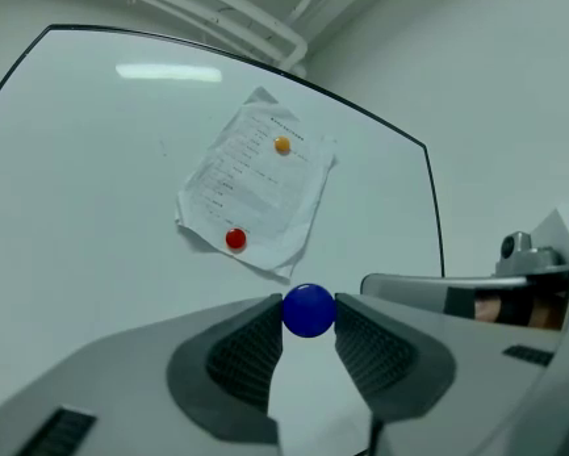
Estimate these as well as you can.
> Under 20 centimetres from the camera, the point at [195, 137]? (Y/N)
N.
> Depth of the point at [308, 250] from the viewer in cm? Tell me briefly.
Around 33.9 centimetres.
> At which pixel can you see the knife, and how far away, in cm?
I'd need a view that shows the knife, and this one doesn't.
